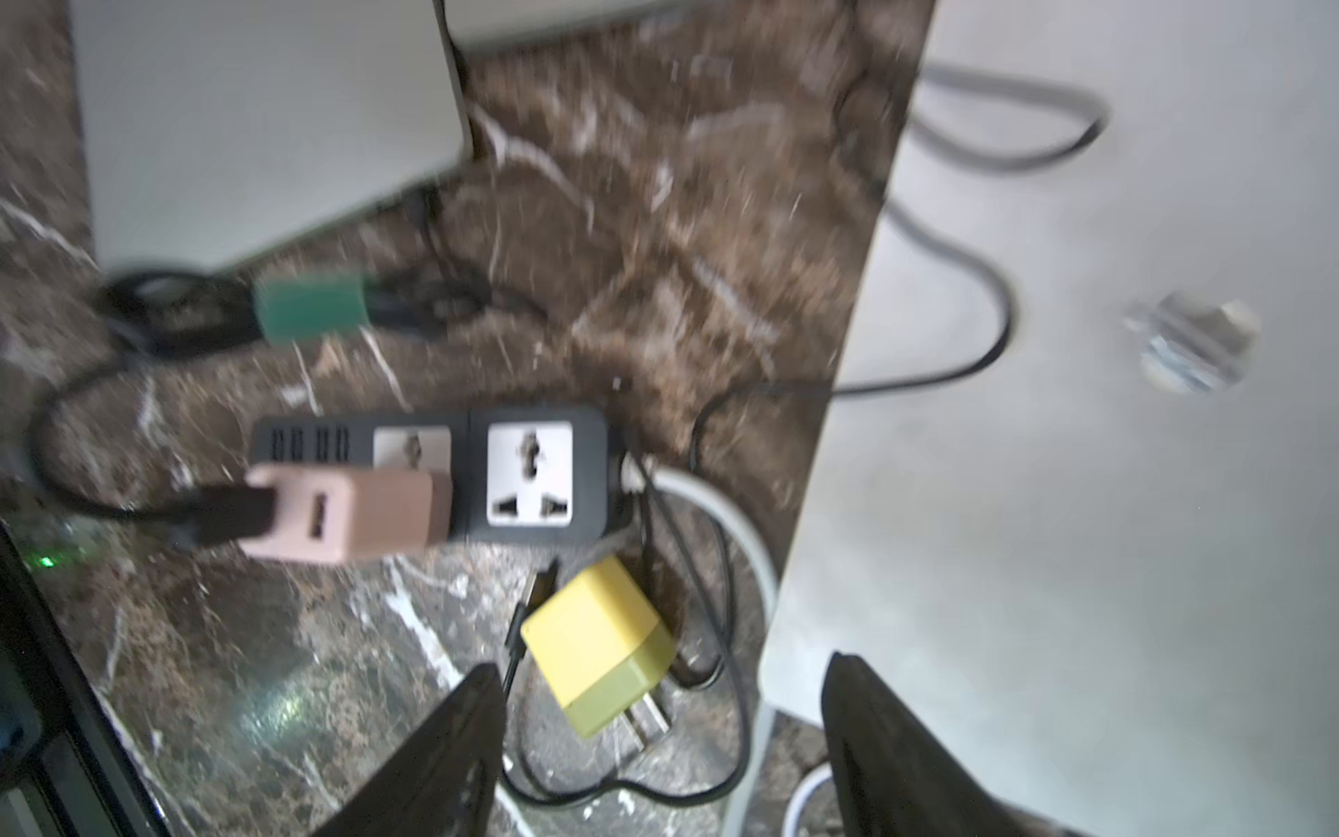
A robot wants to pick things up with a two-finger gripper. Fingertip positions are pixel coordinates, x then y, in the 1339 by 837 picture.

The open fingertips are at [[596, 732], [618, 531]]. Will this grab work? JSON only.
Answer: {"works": false, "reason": "blocked"}

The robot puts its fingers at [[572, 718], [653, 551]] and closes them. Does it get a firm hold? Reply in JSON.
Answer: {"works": true}

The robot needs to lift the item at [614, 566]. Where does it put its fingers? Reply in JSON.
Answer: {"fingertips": [[557, 719], [674, 563]]}

